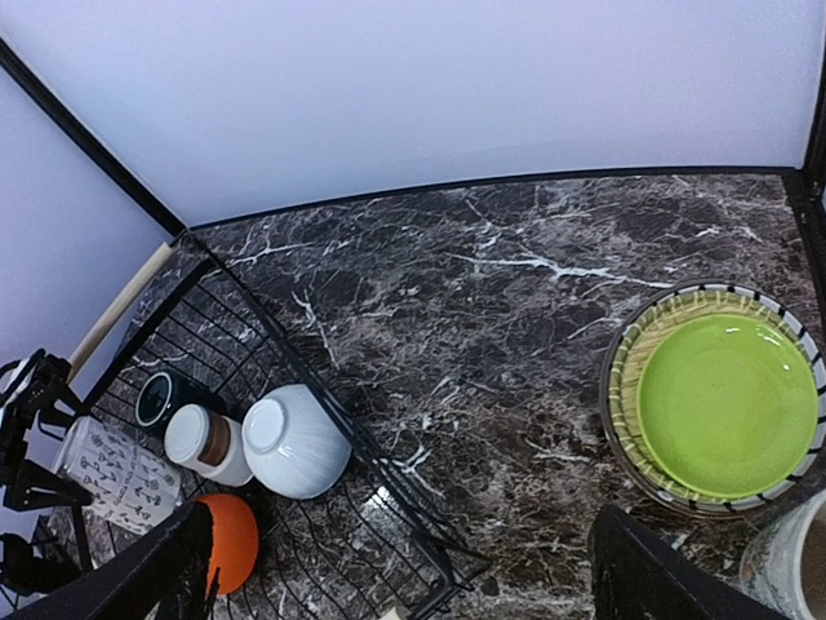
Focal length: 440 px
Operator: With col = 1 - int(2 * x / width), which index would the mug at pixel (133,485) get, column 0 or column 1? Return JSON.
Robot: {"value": "column 1"}
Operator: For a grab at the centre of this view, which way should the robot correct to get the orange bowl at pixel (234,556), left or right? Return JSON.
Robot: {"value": "left"}
